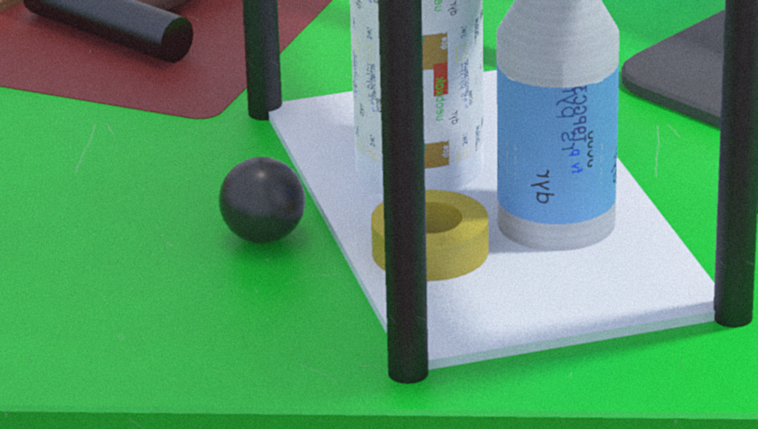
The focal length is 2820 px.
Measure the straight-line distance from the ball at (261, 200) to the surface at (753, 217). Answer in meters. Digits only.
0.24
What is the depth value of the surface at (441, 217) (meters)? Digits only.
1.38
What distance separates the ball at (261, 200) from the camera (meters)? Digits only.
1.37
What distance separates the surface at (753, 217) from the camera (meters)? Digits only.
1.29
how far away is the surface at (428, 397) from the camera in this shot
Answer in meters. Digits only.
1.27
please estimate depth for the surface at (489, 280)
Answer in meters. Digits only.
1.35
What's the distance to the surface at (149, 53) from the camera position (meters)? Digits only.
1.57
